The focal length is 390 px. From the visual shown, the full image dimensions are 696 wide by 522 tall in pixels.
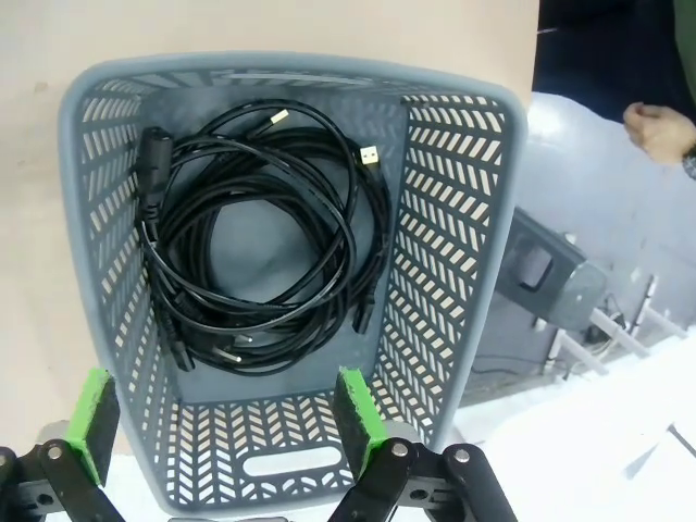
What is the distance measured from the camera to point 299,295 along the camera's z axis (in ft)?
1.08

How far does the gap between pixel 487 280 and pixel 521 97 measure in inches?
7.79

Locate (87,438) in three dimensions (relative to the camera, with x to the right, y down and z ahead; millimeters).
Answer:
(-70, 46, 83)

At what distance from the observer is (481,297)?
233 mm

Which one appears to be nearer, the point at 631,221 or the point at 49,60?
the point at 49,60

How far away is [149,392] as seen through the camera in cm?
24.9

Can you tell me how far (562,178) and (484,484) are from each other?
1.68 m

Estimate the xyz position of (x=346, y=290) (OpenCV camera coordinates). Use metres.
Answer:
(-0.001, 0.018, 0.327)

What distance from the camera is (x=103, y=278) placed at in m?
0.17

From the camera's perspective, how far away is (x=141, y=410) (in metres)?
0.22

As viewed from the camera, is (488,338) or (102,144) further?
(488,338)

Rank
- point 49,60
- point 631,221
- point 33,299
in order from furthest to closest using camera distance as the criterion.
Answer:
point 631,221 → point 33,299 → point 49,60

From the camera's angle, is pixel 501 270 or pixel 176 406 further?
pixel 501 270

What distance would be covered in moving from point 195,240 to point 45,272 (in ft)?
0.45

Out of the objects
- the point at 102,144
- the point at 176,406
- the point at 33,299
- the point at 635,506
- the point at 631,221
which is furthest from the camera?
the point at 631,221

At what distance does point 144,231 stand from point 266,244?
0.317ft

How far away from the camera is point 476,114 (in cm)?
21.4

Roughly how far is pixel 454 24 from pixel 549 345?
2.01m

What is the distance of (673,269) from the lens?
212.1 centimetres

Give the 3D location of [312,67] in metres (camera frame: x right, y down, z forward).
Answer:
(-0.014, -0.082, 0.147)

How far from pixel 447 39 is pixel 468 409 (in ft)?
6.10

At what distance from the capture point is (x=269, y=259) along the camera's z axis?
0.31m

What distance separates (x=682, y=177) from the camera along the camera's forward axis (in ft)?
5.80
